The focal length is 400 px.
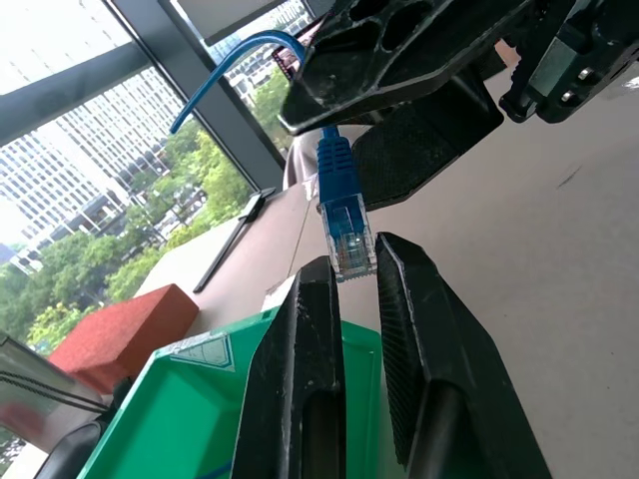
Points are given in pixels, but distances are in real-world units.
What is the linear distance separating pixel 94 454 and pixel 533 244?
0.32 metres

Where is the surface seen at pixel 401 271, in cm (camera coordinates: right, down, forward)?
(1.6, 0.6, 7.6)

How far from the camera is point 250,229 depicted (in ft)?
2.19

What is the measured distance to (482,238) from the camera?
0.30 meters

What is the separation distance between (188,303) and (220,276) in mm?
77

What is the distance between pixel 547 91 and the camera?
0.316ft

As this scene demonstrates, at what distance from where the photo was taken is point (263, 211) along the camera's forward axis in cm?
69.6

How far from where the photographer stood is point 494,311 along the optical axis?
0.25m

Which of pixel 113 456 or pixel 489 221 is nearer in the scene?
pixel 113 456

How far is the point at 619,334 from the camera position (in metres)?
0.19

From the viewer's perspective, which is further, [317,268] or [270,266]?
[270,266]

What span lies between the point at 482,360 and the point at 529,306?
20.2 cm

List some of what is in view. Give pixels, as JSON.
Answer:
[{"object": "blue cable", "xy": [339, 205]}]

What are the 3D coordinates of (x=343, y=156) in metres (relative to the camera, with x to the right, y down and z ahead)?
(0.007, -0.022, 0.105)

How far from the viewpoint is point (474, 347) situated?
62 mm

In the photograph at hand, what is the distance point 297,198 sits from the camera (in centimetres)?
64.9

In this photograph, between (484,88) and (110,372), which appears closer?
(484,88)

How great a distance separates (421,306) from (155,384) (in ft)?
0.92
